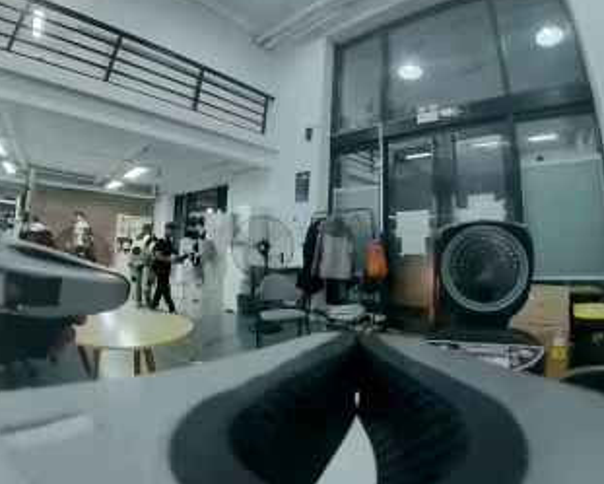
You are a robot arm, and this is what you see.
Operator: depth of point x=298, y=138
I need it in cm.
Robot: Around 439.9cm
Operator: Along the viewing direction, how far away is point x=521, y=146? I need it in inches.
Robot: Around 95.9in
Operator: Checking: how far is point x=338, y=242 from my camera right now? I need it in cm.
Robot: Around 373.8cm
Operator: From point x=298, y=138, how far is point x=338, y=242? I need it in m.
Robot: Around 1.813m
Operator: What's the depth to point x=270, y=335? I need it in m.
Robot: Around 3.554m
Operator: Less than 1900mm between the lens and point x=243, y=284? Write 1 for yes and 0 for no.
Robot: 0
